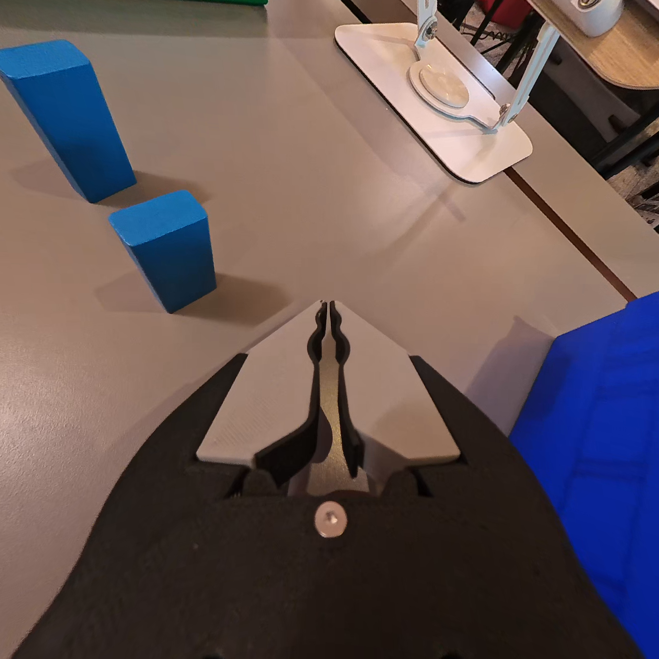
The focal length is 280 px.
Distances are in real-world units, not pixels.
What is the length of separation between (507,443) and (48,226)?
0.721 feet

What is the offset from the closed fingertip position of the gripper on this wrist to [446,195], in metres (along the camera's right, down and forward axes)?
(0.108, -0.109, 0.103)

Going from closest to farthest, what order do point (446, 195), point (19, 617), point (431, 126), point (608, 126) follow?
point (19, 617) < point (446, 195) < point (431, 126) < point (608, 126)

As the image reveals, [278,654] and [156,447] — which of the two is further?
[156,447]

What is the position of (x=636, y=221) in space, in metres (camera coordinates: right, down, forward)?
(0.393, -0.138, 0.355)

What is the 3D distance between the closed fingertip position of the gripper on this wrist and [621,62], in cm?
21.7

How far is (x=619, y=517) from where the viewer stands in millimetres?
100

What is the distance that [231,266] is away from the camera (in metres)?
0.167

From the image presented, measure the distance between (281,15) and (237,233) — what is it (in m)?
0.271

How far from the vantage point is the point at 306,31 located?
0.280 metres

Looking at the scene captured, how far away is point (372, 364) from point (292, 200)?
15.5 centimetres

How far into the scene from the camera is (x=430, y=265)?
218 mm

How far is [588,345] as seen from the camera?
188mm

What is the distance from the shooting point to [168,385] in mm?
135

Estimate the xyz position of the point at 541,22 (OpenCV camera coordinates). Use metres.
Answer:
(1.250, -1.811, 1.631)

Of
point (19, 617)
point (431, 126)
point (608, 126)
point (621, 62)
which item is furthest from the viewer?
point (608, 126)

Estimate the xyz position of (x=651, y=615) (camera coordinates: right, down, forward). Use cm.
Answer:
(8.9, 7.9, 7.6)

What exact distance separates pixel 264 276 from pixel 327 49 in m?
0.275

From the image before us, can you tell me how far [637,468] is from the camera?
0.348ft

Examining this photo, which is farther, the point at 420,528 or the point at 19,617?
the point at 19,617

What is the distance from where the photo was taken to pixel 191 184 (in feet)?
0.585

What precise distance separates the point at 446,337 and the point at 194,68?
281 mm

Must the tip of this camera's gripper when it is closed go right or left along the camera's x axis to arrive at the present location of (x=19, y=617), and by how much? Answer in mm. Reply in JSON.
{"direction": "left", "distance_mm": 108}

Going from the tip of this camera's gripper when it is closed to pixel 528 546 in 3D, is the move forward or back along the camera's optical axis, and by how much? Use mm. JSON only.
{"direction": "back", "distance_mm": 103}

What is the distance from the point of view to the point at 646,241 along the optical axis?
1.133ft

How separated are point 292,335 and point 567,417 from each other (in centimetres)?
16.3

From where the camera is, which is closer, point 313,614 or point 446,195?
point 313,614
